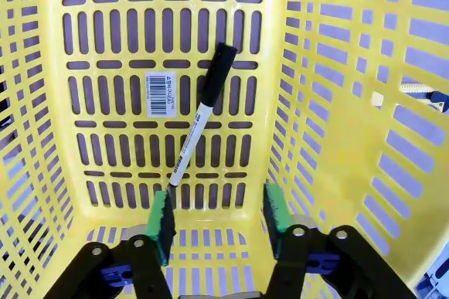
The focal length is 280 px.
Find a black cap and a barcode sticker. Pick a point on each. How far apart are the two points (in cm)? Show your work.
Black cap: pixel (222, 59), depth: about 20.5 cm
Barcode sticker: pixel (161, 83), depth: about 22.2 cm
Gap in the image plane: about 5.1 cm
Depth gap = 22.2 - 20.5 = 1.7 cm
Distance = sqrt(gap in the image plane^2 + depth gap^2) = sqrt(5.1^2 + 1.7^2) = 5.4 cm
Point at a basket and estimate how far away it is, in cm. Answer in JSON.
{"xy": [68, 115], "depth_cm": 23.0}
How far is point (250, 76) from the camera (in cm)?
22.7
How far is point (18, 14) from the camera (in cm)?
15.8
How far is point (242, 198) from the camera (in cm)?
27.7
